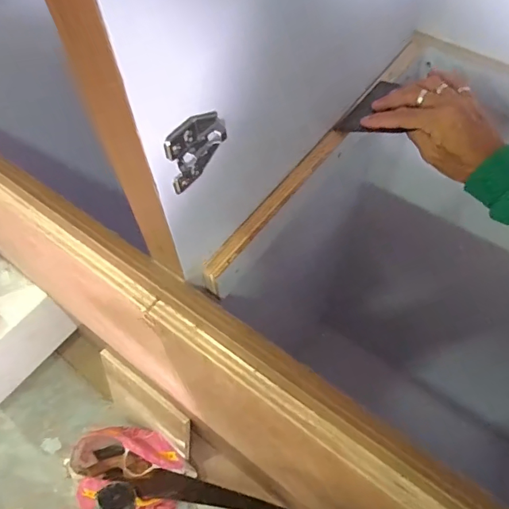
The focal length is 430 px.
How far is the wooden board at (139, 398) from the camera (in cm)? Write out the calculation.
Opposite edges: (102, 350), (188, 459)
Actual size ≈ 39.2 cm
Size in pixels = √((188 − 102)² + (459 − 350)²) = 139 px
Distance = focal length × actual size ÷ size in pixels = 430 × 39.2 ÷ 139 = 121.3 cm
